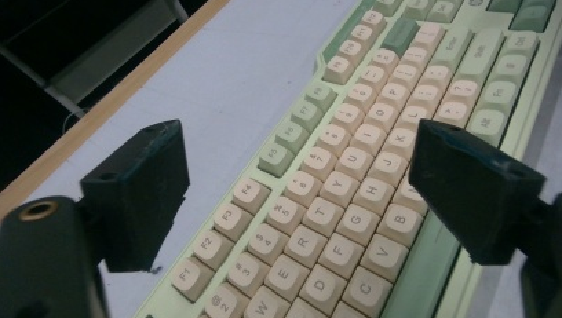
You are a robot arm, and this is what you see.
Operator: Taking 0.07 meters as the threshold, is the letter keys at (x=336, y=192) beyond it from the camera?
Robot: Yes
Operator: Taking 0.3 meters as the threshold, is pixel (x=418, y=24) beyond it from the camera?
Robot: No
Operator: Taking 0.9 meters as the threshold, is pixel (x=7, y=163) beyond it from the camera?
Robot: Yes
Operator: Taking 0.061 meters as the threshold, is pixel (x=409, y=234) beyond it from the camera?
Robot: Yes
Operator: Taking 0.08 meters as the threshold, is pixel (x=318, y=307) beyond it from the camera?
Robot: Yes
